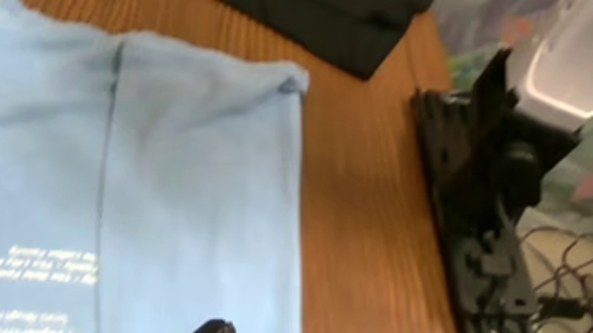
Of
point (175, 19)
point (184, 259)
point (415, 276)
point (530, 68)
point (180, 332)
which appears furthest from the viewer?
point (175, 19)

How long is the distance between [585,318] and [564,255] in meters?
0.20

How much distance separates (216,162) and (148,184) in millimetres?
59

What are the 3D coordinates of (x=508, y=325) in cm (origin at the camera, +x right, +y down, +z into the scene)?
(16.8, 12.6, 42.2)

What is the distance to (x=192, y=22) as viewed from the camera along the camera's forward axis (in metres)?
0.58

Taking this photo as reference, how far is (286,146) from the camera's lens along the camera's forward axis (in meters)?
0.51

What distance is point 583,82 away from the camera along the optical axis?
323 mm

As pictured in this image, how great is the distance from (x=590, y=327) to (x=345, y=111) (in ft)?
4.21

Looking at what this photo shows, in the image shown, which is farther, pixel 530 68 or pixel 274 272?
pixel 274 272

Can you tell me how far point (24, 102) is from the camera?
48.2 centimetres

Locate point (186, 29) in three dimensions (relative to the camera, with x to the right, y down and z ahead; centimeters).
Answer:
(-11.0, -14.0, 57.7)

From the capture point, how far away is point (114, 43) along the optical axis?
21.19 inches

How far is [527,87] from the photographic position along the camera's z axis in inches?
13.10

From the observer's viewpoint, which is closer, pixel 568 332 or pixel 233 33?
pixel 233 33

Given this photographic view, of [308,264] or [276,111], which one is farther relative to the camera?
[276,111]

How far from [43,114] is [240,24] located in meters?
0.22

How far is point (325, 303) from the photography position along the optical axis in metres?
0.43

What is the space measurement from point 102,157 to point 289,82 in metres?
0.18

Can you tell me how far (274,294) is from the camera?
1.381ft

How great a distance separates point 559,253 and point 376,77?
1.26 metres

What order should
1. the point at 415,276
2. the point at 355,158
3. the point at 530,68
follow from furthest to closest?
1. the point at 355,158
2. the point at 415,276
3. the point at 530,68

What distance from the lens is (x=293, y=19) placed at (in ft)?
2.02

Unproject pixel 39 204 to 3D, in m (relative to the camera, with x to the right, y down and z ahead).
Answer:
(-0.187, 0.028, 0.431)
